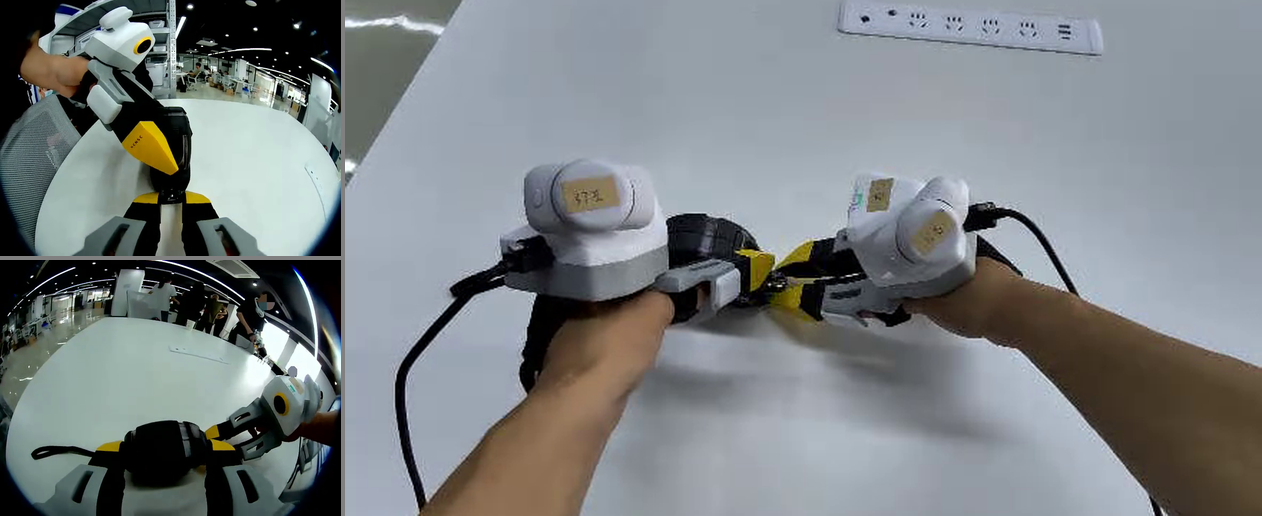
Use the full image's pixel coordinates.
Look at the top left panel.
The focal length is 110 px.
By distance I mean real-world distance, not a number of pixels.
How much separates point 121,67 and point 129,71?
2.6 centimetres

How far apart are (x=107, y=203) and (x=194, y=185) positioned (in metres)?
0.12

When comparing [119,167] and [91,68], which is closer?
[91,68]

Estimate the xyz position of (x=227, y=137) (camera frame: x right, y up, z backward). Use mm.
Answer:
(124, -3, -230)

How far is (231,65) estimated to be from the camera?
4.57 m

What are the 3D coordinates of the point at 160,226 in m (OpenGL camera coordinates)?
(-0.012, -0.098, -0.093)

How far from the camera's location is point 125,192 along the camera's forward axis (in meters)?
0.13

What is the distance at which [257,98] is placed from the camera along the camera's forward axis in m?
3.66

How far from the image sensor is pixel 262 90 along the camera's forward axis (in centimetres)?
361.9

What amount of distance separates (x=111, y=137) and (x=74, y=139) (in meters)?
0.13

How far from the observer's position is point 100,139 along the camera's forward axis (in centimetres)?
22.8

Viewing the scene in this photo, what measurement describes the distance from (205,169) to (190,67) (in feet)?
19.99

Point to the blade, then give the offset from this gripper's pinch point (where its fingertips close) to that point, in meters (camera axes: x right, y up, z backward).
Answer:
(171, 195), offset (-0.004, -0.004, 0.012)

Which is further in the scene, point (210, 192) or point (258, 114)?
point (258, 114)

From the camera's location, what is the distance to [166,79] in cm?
108.2

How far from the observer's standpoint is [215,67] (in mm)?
4784

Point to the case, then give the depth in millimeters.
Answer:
(173,144), 107 millimeters

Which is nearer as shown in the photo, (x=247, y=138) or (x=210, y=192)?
(x=210, y=192)

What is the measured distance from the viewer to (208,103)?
44.1 cm
